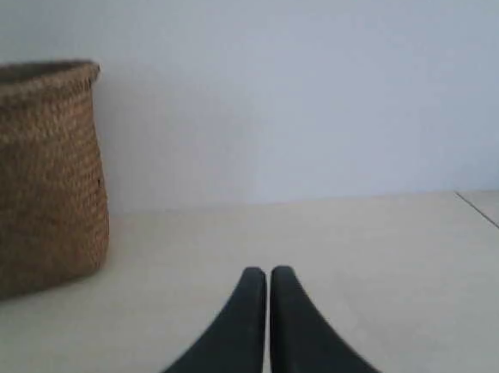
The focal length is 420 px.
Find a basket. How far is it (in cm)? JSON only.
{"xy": [47, 175], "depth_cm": 45.2}
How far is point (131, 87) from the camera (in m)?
0.59
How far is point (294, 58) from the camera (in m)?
0.59
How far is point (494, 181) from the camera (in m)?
0.71
